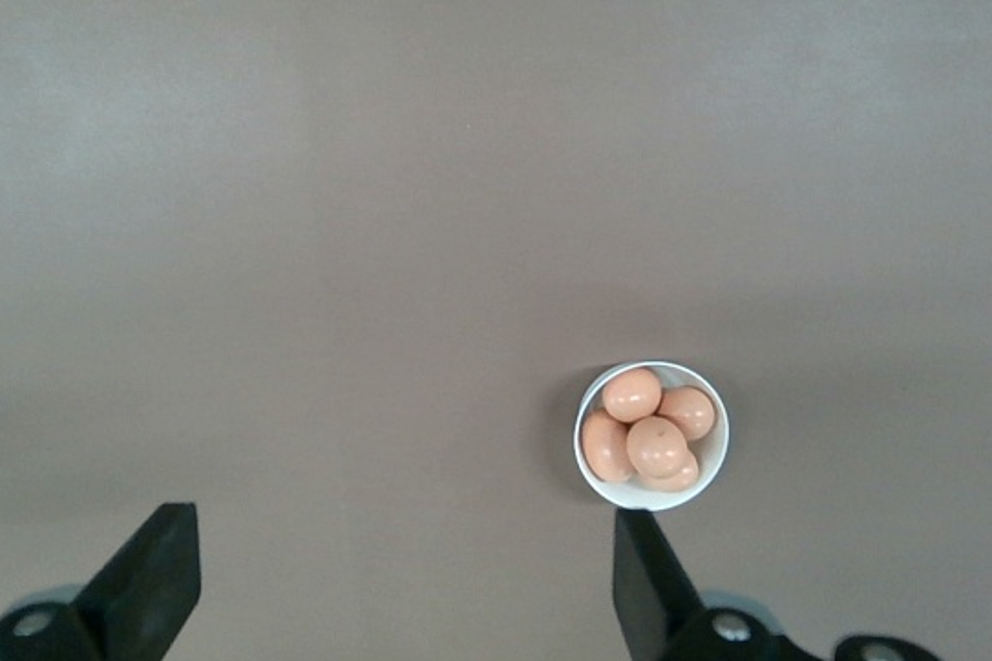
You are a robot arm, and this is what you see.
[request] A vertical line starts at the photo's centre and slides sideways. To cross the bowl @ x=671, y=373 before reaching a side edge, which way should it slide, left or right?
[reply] right
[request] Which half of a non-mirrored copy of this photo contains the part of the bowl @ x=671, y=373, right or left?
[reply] right
